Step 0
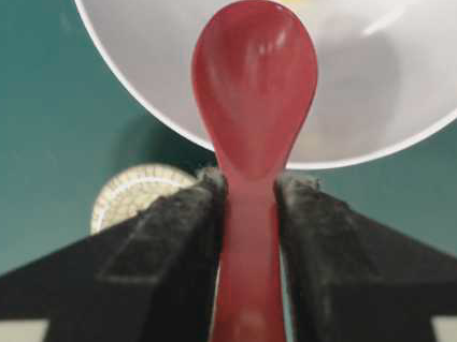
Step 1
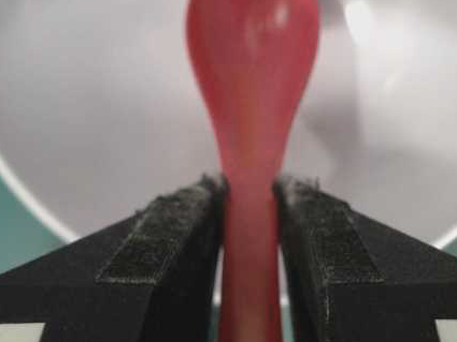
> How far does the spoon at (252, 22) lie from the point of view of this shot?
0.174m
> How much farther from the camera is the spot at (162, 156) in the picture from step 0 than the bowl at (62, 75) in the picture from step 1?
0.113m
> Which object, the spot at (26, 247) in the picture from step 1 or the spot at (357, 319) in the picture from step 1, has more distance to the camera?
the spot at (26, 247) in the picture from step 1
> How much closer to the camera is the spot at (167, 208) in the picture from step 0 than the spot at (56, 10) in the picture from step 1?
0.076m
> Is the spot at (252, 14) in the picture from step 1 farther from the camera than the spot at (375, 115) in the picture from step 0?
no
